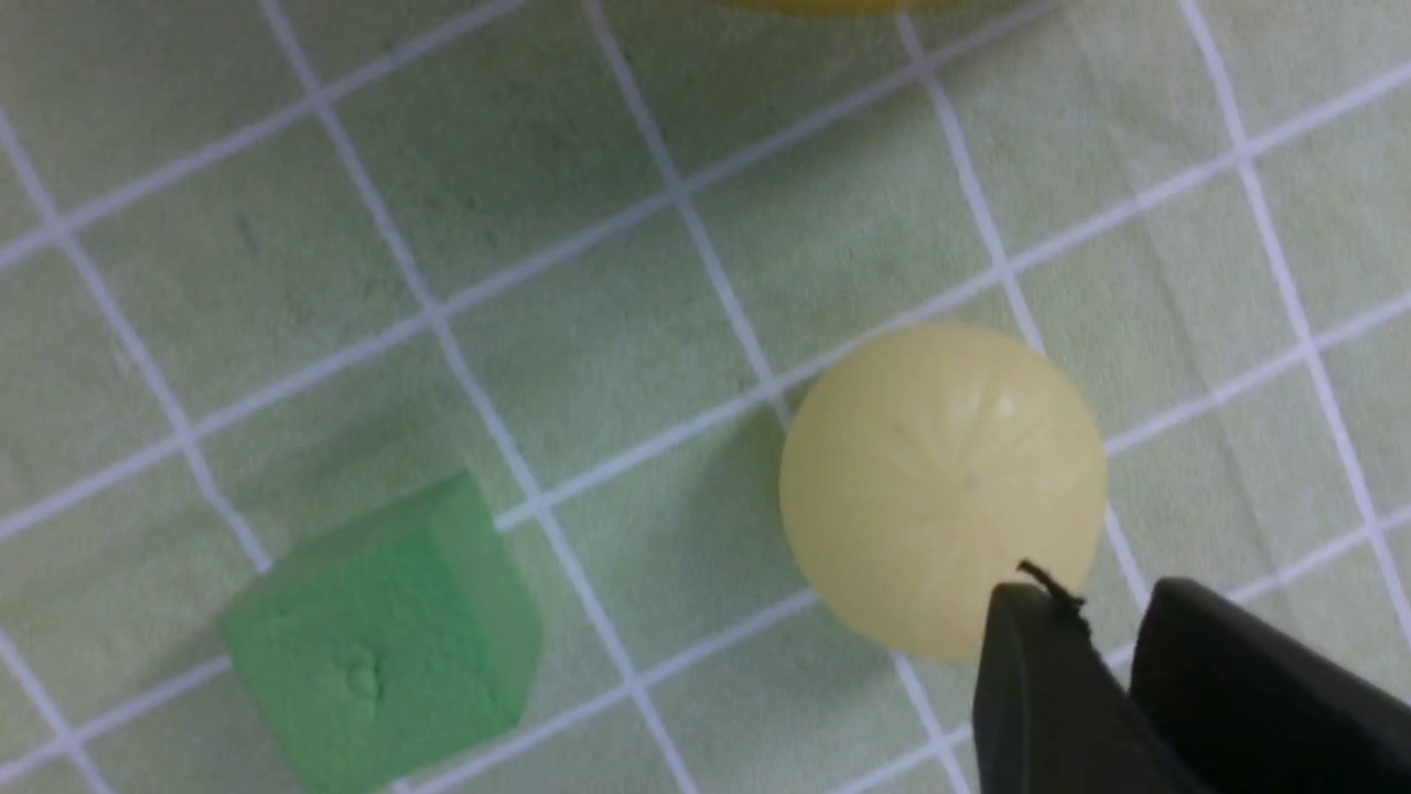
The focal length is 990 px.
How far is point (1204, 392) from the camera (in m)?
0.190
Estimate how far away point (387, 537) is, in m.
0.153
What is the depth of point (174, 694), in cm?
18.4
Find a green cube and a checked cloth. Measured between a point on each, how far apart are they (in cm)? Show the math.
Green cube: at (375, 652), depth ≈ 15.1 cm
Checked cloth: at (497, 143), depth ≈ 17.3 cm
Gap across the image ≈ 8.4 cm
Depth gap = 17.3 - 15.1 = 2.2 cm
Straight-line distance = √(gap across the image² + depth gap²) = √(8.4² + 2.2²) = 8.7 cm
